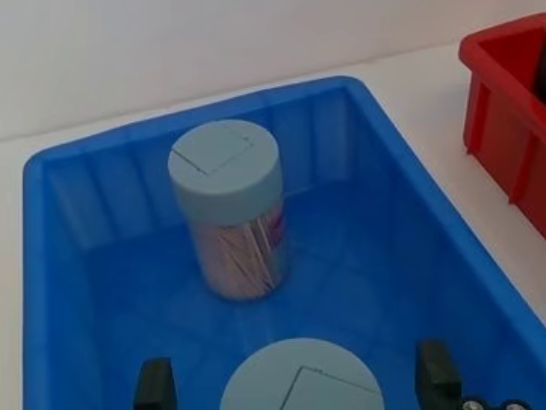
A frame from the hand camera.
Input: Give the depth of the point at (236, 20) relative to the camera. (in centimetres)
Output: 38.8 centimetres
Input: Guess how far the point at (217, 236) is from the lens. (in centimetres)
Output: 26.8 centimetres
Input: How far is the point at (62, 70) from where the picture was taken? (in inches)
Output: 14.8 inches
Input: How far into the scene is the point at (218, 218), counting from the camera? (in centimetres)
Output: 25.7 centimetres
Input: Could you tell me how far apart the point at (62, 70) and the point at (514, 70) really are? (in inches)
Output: 10.9 inches
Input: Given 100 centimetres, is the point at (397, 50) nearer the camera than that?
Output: yes
